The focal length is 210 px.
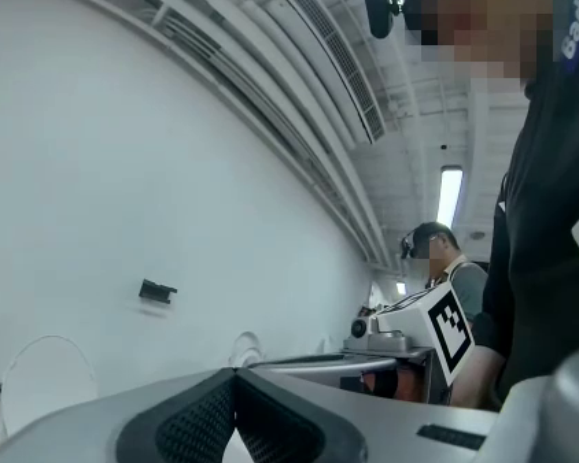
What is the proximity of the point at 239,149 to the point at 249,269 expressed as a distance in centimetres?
90.9

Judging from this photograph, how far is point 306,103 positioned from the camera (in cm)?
144.0

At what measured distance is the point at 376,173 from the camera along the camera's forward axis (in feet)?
8.098

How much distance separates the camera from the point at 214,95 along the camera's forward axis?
1366 millimetres

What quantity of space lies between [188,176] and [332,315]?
99.88 inches

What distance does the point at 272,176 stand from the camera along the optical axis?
5.983 feet

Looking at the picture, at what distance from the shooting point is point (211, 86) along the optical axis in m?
1.347

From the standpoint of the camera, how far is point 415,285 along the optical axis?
442.3cm

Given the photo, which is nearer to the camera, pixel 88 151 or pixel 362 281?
pixel 88 151

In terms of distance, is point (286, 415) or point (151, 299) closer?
point (286, 415)

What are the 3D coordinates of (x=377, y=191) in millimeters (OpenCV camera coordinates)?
(1136, -527, 2721)

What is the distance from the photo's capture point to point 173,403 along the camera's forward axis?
53 millimetres

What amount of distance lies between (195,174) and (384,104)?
164.7 centimetres

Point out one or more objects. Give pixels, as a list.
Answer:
- raised lid (45, 385)

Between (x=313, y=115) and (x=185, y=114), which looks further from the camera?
(x=313, y=115)

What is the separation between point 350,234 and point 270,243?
1.991 metres

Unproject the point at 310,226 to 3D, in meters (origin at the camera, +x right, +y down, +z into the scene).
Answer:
(0.232, -0.054, 2.330)

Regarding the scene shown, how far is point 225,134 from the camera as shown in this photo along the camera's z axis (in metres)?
1.422
